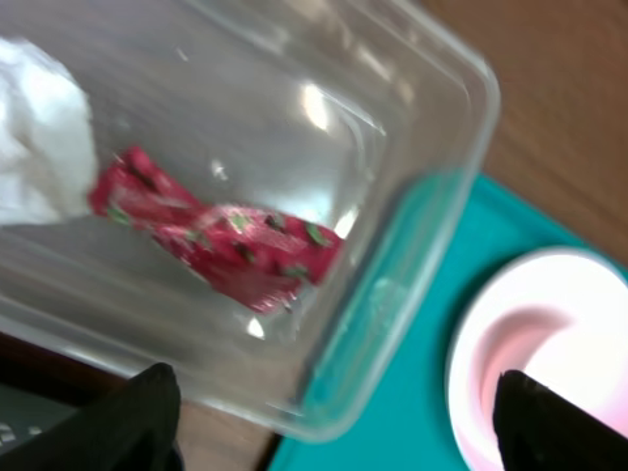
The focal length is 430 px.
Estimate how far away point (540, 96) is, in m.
0.34
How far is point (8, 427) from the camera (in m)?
0.23
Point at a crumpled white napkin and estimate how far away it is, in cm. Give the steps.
Location: (4, 131)
Edges: (8, 41), (8, 224)
Apparent size = 224 - 41 = 183 px
Real size: about 9.1 cm
Distance = focal length * real size / apparent size = 430 * 9.1 / 183 = 21.4 cm
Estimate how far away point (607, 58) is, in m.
0.35
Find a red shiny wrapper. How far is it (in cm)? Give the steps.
Location: (219, 236)
Edges: (95, 187), (319, 282)
Apparent size = sqrt((319 - 95)^2 + (282 - 187)^2) = 243 px
Real size: about 12.7 cm
Distance = focal length * real size / apparent size = 430 * 12.7 / 243 = 22.5 cm
